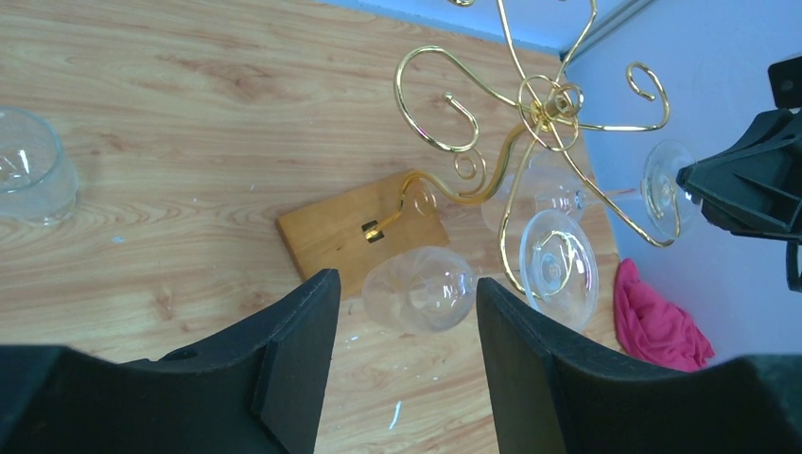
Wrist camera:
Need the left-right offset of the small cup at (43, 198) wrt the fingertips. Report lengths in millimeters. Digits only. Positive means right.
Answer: -296
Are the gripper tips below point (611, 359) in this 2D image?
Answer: no
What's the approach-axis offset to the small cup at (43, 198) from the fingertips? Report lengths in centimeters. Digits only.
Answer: 14.1
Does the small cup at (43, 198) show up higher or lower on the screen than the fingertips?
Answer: higher
